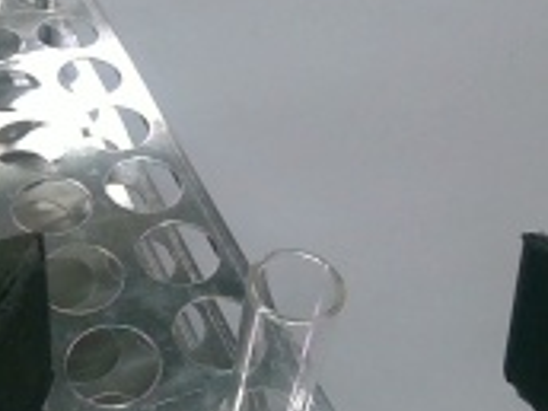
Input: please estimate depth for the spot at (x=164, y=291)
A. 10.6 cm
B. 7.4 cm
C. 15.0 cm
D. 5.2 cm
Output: C
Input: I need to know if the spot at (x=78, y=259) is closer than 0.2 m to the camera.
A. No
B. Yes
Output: B
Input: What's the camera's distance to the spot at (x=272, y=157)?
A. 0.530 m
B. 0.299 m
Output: B
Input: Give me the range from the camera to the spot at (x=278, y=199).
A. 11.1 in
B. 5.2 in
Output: A
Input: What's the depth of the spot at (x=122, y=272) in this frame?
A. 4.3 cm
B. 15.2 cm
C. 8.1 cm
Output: B
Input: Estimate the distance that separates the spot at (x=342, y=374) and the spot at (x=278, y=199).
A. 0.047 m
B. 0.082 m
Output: B
